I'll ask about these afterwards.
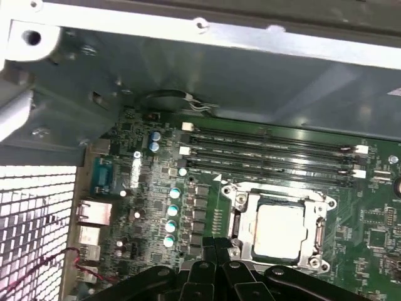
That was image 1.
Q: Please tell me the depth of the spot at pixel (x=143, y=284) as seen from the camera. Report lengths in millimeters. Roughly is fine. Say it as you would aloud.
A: ninety-five millimetres
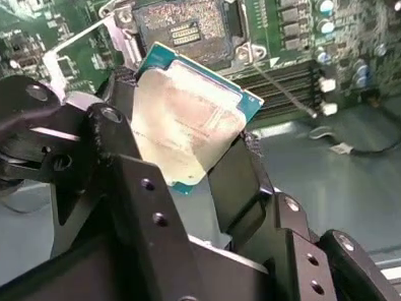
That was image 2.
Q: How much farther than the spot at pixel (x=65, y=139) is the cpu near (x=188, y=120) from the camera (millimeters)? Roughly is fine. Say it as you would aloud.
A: forty-six millimetres
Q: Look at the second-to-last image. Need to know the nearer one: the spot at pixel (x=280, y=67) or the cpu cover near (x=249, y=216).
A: the spot at pixel (x=280, y=67)
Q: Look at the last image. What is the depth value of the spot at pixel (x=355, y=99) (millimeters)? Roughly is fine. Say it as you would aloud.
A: three hundred eighteen millimetres
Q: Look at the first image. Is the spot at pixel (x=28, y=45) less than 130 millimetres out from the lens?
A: yes
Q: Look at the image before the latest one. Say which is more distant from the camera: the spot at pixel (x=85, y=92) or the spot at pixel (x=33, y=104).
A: the spot at pixel (x=85, y=92)
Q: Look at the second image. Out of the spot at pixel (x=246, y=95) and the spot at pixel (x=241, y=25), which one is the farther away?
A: the spot at pixel (x=241, y=25)
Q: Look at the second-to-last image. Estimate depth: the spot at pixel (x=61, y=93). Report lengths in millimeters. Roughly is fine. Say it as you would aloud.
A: one hundred five millimetres
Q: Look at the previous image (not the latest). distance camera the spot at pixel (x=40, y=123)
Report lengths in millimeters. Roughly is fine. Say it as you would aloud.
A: one hundred five millimetres
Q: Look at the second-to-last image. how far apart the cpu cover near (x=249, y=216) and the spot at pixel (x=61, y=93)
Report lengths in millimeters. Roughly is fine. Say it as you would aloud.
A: one hundred sixty-eight millimetres
